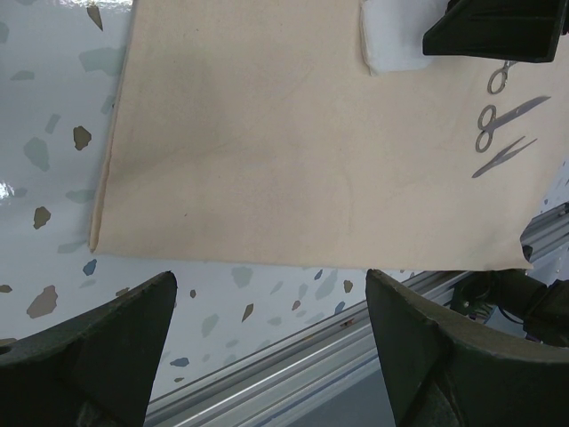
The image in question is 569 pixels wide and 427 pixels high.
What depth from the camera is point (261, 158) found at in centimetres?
24.0

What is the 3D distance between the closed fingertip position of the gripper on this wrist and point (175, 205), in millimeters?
101

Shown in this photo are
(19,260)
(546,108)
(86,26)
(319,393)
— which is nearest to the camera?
(86,26)

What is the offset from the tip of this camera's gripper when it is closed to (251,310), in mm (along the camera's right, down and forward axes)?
(-25, 56, 147)

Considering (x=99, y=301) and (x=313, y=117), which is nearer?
(x=99, y=301)

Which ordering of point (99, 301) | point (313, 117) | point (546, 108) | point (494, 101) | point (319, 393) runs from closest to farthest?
point (99, 301)
point (313, 117)
point (494, 101)
point (319, 393)
point (546, 108)

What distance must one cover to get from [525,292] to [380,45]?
16.70 inches

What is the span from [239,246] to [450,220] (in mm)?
276

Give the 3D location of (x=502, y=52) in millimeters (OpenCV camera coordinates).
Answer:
(136, -104, 219)

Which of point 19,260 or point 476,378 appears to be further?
point 19,260

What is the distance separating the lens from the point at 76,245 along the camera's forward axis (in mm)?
200

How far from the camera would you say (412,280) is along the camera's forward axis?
42.7 cm

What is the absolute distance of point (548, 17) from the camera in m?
0.197

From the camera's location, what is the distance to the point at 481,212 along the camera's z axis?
0.446 m

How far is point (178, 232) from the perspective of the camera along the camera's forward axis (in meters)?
0.227

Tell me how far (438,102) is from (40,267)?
0.334 meters

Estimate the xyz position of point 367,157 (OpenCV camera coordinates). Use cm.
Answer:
(6.6, -5.0, 29.6)

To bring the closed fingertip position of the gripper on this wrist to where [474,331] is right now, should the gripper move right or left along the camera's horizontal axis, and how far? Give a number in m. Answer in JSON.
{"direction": "right", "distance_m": 0.052}

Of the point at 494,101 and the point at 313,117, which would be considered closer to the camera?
the point at 313,117

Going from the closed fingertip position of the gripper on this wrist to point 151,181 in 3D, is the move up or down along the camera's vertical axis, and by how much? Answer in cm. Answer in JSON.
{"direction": "up", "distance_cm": 4.5}

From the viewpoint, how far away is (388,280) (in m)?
0.126

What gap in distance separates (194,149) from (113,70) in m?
0.059

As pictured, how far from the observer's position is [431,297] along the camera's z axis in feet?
1.522

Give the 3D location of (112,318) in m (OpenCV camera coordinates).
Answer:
(-0.048, 0.028, 0.093)

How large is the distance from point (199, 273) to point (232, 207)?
0.055 metres

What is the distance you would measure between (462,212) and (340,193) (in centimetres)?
21.1

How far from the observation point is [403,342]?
0.102 meters
